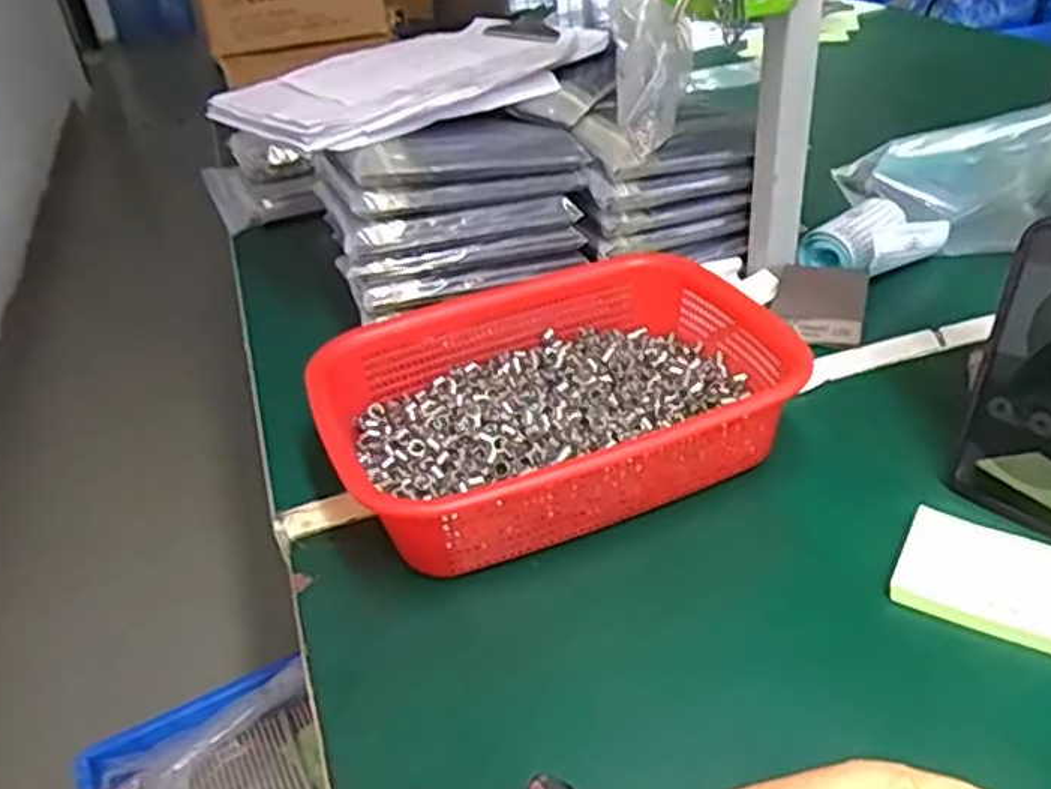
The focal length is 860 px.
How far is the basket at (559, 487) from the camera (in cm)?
55.2
